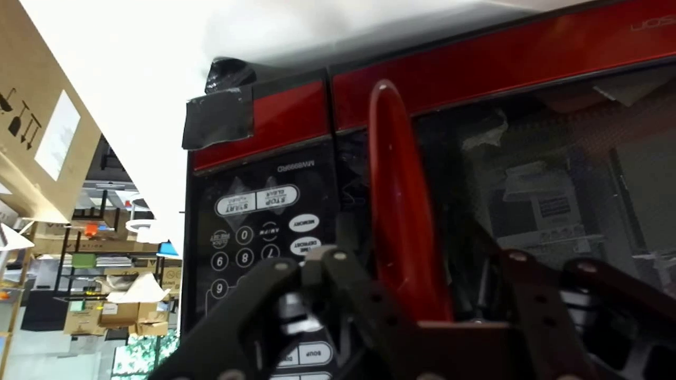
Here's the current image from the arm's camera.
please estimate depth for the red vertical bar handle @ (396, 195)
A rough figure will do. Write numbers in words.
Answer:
one hundred sixty-six millimetres
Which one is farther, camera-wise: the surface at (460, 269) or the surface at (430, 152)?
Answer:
the surface at (430, 152)
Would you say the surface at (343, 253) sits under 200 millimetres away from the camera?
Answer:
yep
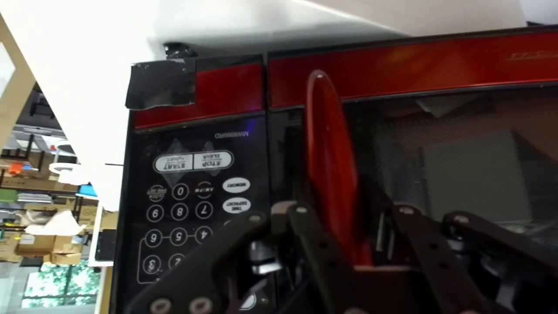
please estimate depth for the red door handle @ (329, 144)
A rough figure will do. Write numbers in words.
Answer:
one hundred seventy millimetres
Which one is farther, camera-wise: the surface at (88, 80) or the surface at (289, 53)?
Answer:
the surface at (88, 80)
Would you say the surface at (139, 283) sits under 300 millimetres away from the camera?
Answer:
yep
